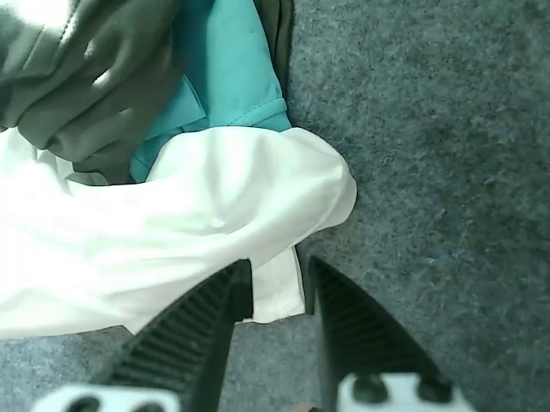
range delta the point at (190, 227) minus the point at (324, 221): -4 cm
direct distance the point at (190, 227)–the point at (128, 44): 8 cm
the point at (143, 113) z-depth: 19 cm
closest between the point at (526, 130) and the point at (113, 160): The point at (113, 160)
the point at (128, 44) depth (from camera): 16 cm
